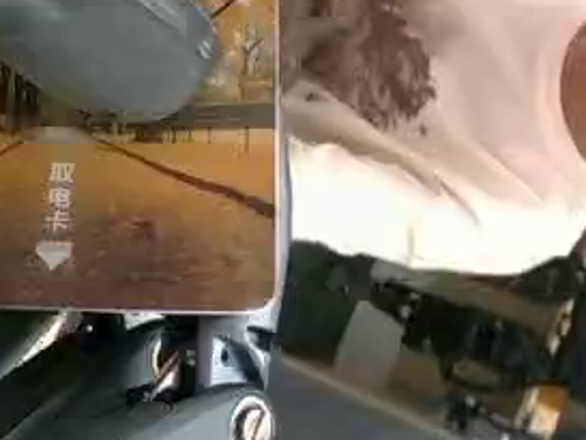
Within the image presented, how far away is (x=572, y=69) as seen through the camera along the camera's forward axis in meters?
0.873

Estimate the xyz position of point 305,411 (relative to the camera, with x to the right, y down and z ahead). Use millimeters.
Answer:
(36, 654, 3198)

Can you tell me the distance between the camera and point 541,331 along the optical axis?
7.114 feet

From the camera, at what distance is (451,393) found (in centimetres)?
230.2

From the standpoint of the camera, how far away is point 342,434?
356.8 centimetres

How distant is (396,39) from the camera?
93.9 centimetres

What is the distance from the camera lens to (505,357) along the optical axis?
2179mm

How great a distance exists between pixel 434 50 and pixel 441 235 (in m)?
0.186

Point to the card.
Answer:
(144, 213)

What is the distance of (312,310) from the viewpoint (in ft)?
9.806

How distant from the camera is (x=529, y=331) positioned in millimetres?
2196

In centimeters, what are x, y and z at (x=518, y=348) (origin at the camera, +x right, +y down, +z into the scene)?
(50.8, 29.5, 218.5)
